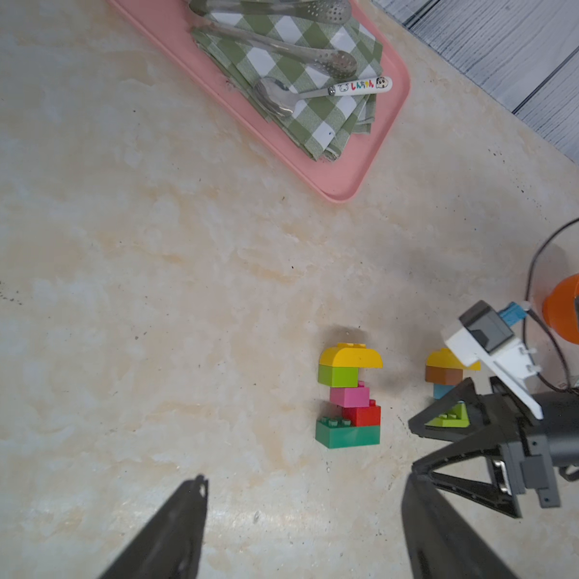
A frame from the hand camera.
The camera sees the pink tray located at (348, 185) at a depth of fifteen inches.
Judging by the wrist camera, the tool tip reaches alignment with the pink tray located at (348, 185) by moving up.
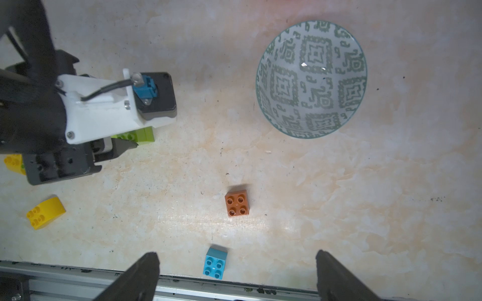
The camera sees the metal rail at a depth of thirteen inches.
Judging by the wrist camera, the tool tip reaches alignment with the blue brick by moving down.
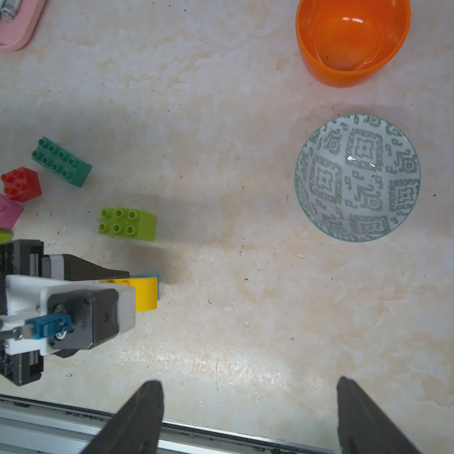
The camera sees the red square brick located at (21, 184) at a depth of twelve inches.
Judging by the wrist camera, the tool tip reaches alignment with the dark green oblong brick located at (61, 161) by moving up.
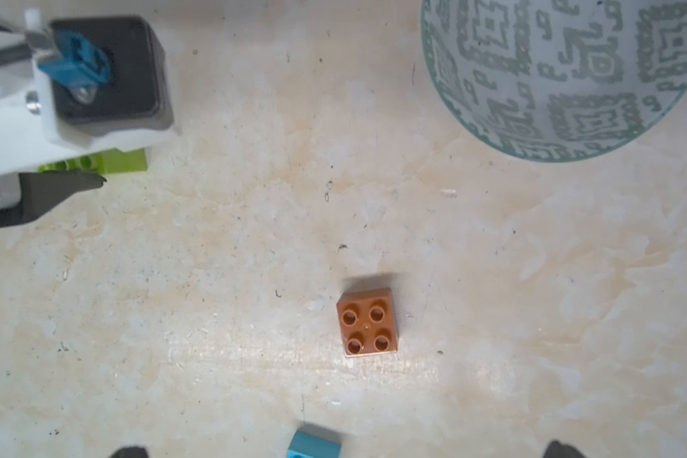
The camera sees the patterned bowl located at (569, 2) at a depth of eight inches.
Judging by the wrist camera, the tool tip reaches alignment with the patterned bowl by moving up.
